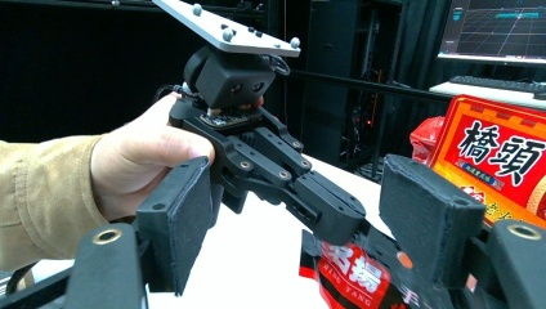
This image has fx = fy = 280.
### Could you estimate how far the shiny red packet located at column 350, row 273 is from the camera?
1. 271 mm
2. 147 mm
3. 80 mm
2.

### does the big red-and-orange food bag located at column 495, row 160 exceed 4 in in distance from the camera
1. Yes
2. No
1.

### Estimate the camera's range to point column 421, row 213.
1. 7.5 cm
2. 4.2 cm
1.

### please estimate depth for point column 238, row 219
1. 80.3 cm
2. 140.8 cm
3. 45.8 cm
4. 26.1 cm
3.

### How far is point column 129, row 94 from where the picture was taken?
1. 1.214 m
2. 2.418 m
1.

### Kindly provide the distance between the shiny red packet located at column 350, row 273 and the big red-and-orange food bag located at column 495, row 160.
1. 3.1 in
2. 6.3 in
2.

